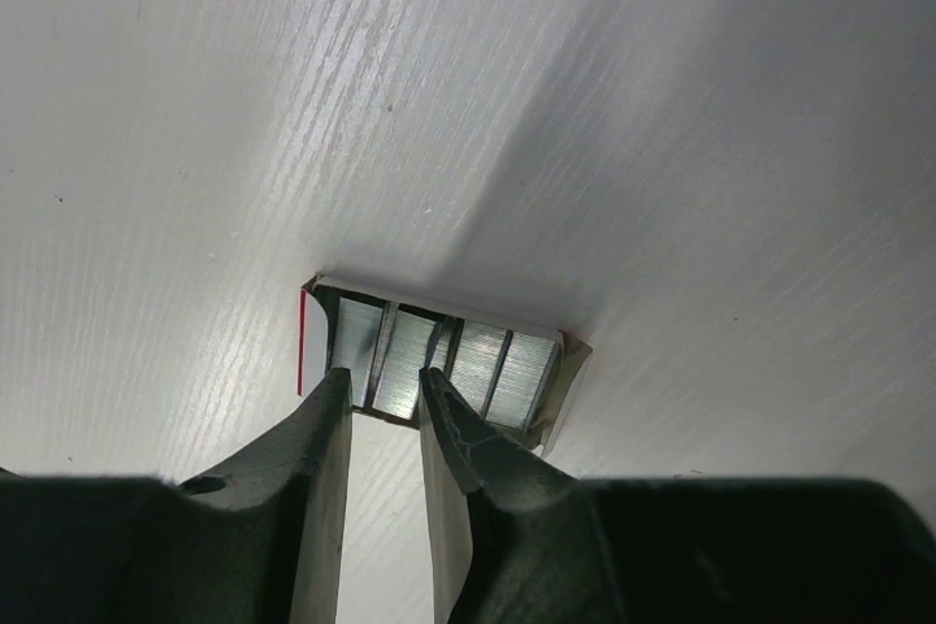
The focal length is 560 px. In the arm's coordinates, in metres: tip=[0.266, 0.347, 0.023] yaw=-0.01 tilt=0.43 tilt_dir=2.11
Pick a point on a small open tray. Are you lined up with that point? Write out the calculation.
Small open tray: at (308, 341)
Where the gripper would land: (390, 361)
Offset right in the picture ≈ -0.024 m
Offset up in the picture ≈ 0.003 m
Picture right, in the arm's axes = (cos(yaw), sin(yaw)) = (cos(-0.01), sin(-0.01)) = (1.000, -0.010)
Picture up, in the arm's axes = (-sin(yaw), cos(yaw)) = (0.010, 1.000)
Move = offset right × picture right + offset up × picture up = -0.024 × (1.000, -0.010) + 0.003 × (0.010, 1.000) = (-0.024, 0.003) m
New position = tip + move = (0.266, 0.347) + (-0.024, 0.003) = (0.242, 0.350) m
Distance to move = √((-0.024)² + 0.003²) = 0.024 m
Lined up (within 0.02 m)? 0.024 ≥ 0.02, so no
